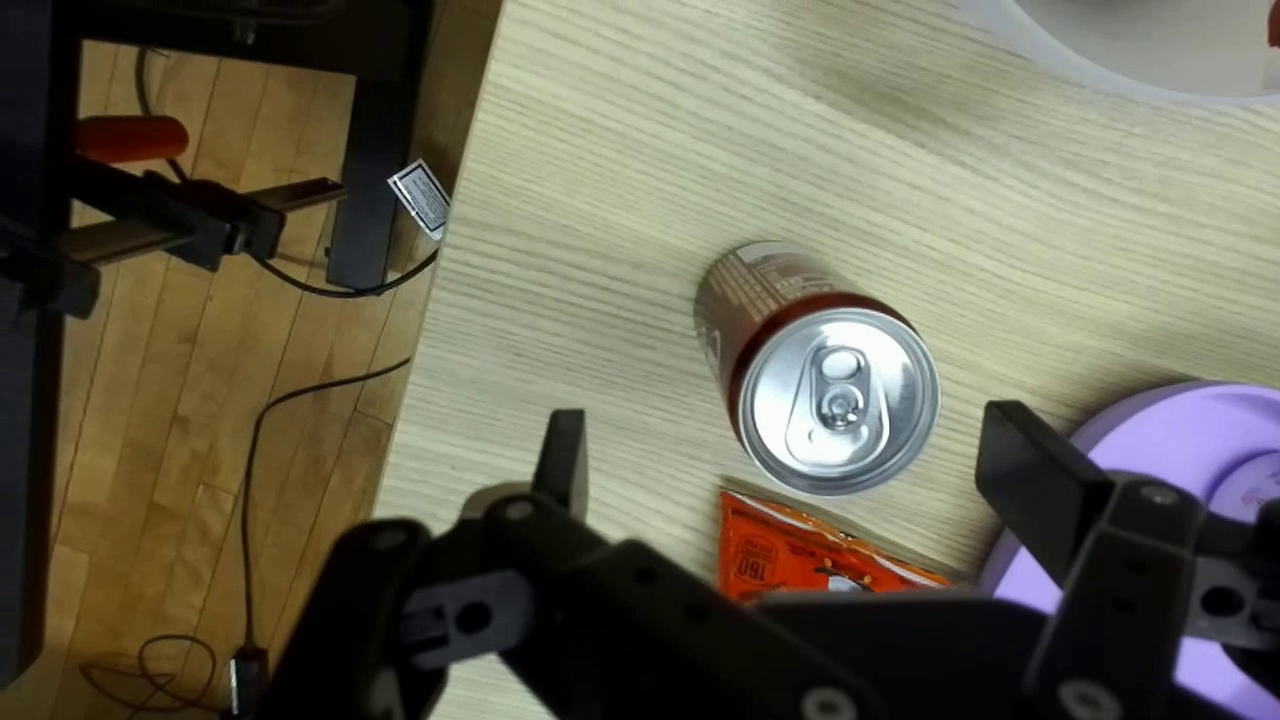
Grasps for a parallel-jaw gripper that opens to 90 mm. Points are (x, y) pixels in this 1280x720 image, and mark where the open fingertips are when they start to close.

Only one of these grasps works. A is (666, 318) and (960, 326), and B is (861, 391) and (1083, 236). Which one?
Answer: A

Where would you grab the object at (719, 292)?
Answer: [[708, 440], [914, 285]]

